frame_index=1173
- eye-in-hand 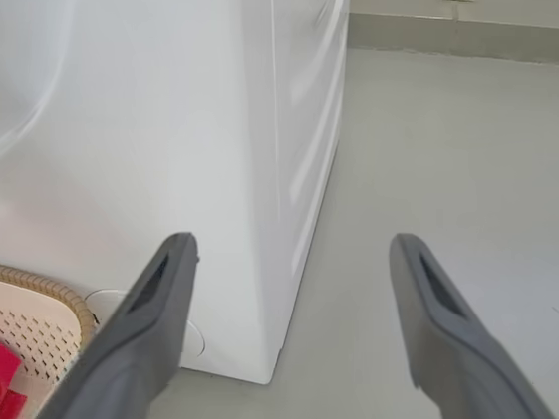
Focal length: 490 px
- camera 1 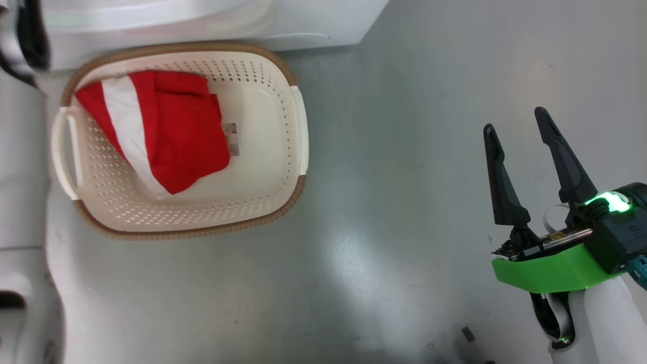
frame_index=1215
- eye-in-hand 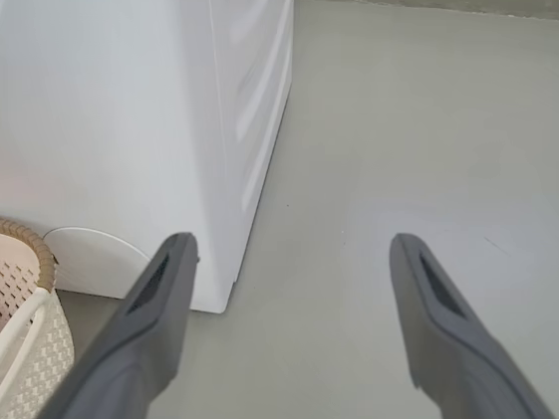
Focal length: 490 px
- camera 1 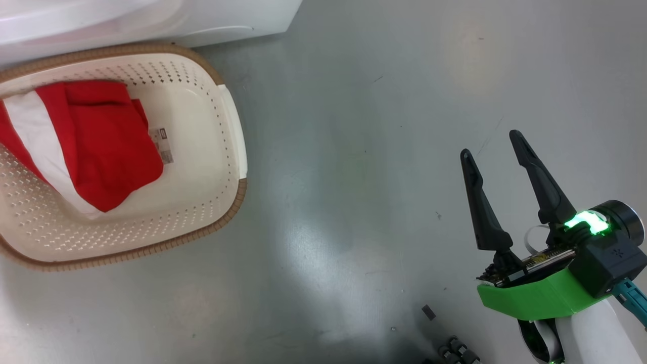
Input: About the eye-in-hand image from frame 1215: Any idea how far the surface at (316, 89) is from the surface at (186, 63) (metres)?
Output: The distance is about 0.535 m.
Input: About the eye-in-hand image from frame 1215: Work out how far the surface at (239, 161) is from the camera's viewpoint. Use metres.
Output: The surface at (239, 161) sits about 0.470 m away.
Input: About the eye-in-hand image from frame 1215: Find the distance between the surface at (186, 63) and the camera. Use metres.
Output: About 0.289 m from the camera.
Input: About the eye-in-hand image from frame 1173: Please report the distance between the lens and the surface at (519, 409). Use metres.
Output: About 0.068 m from the camera.
